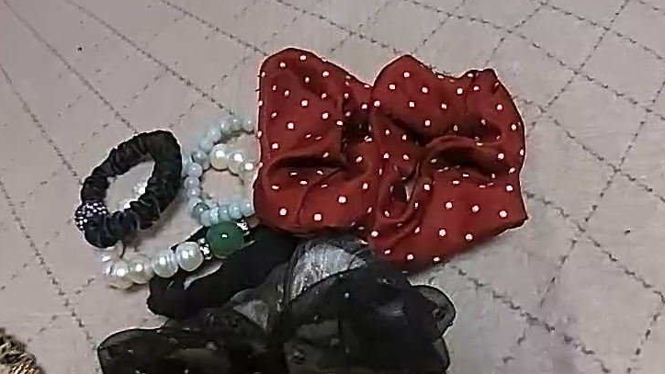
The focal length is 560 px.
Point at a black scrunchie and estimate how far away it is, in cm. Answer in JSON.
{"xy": [104, 225], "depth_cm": 20.2}
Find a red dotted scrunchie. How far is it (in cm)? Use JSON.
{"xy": [415, 159], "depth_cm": 16.4}
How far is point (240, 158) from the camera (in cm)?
21.3
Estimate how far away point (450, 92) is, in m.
0.171
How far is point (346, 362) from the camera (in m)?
0.108
